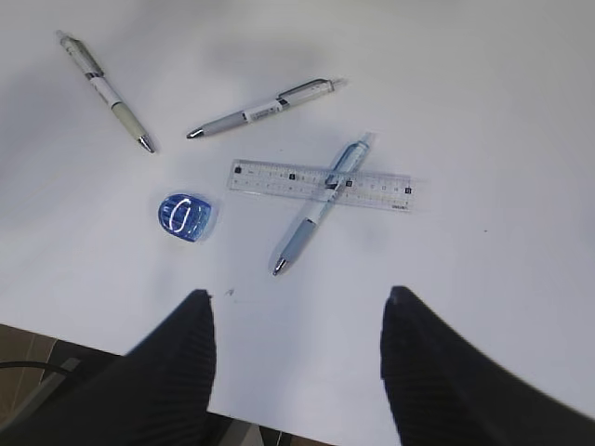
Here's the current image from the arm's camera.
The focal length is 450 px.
If we only count the gripper's forward direction, how far is the blue pen at (322, 204) from the fingertips in m? Just the number. 0.255
In gripper-forward terms, how far away is the ruler from the tips in m? Just the number. 0.267
Tell me which way, left or right, the TCP should go for the ruler. right
Distance between end-effector fingertips and the grey pen at (259, 109) in m? Just the number. 0.306
Can you tell me the distance from the gripper's fingers to the blue pencil sharpener in m? Just the number. 0.280
The beige pen at (104, 90): nearer than 0.58 meters to the end effector's fingertips? yes
Which way, and how far, should the hand shift sideways to be centered on the blue pen at (322, 204) in m? Just the number. Count right as positive. +0.028
